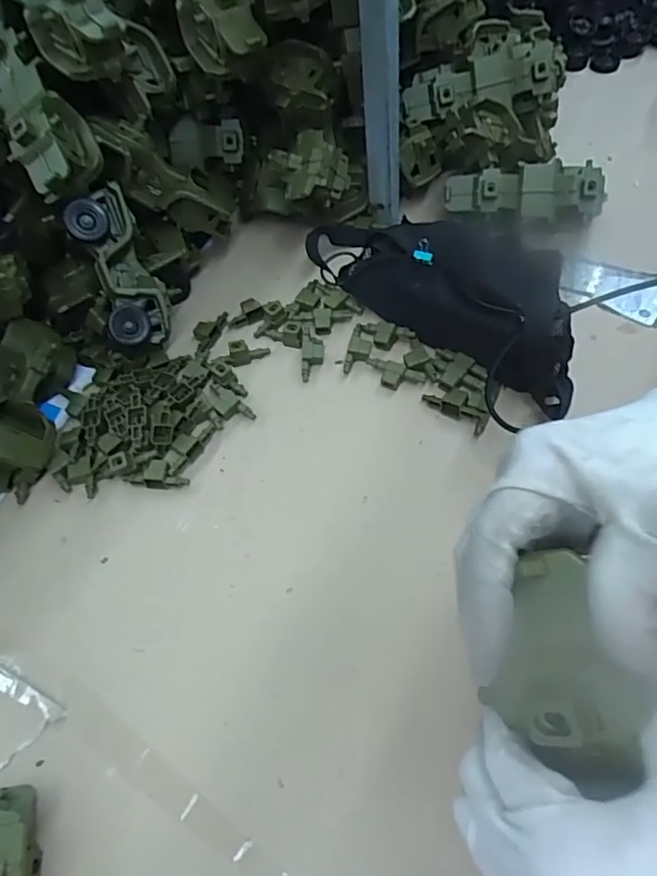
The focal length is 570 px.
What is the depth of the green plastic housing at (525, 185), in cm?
69.3
